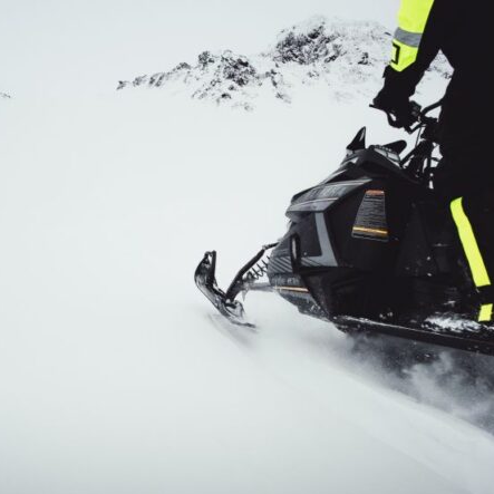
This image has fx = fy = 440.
From end to end, how long is the yellow stripe on pant leg at pixel column 472, row 254? A rough figure will do.
38 cm
narrower than 4.8 cm, the rider's glove?
no
How wide must the gripper open to fit around the yellow stripe on pant leg at pixel column 472, row 254? A rough figure will do.
5 cm
Give me the depth of the rider's glove. A rough figure will do.
164 cm
